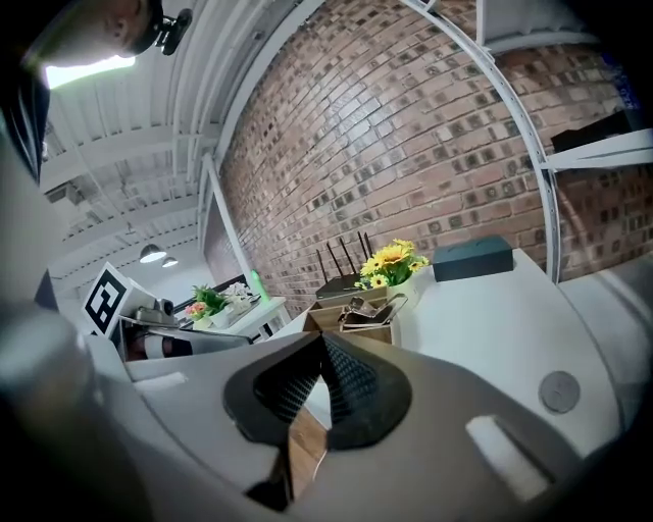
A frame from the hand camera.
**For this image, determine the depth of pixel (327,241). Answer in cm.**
87.0

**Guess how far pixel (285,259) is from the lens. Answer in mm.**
1225

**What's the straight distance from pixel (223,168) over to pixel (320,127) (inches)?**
59.6

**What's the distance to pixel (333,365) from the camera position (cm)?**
8.8

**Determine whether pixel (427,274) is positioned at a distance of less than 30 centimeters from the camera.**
Nope.

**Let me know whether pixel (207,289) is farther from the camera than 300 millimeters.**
Yep.

